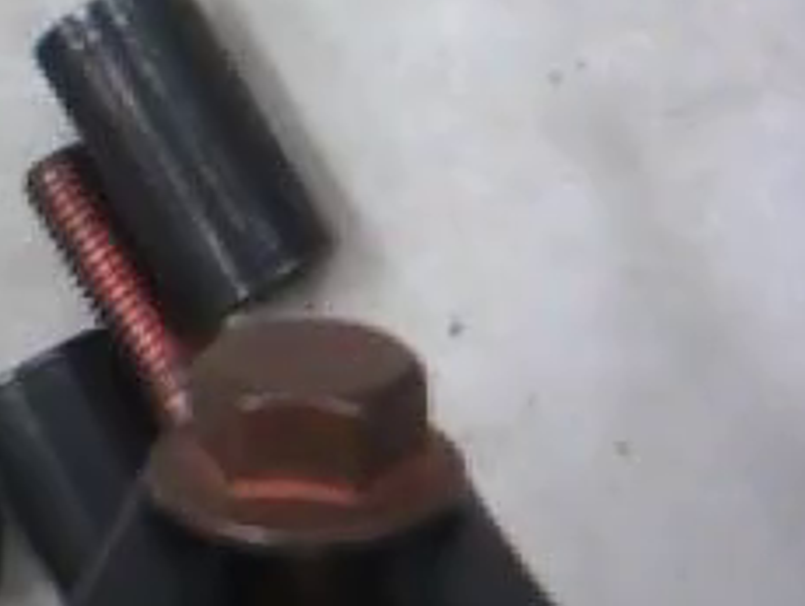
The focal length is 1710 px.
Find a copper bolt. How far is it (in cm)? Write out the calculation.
Pixel: (299, 415)
Edges: (162, 434), (442, 434)
Span in the image = 442 - 162 = 280 px
True span ≈ 1.8 cm
Distance from the camera = focal length · true span / span in the image = 1710 · 1.8 / 280 = 11.0 cm
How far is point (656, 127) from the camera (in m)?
0.203
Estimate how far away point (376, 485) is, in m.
0.103
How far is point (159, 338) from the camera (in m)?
0.212
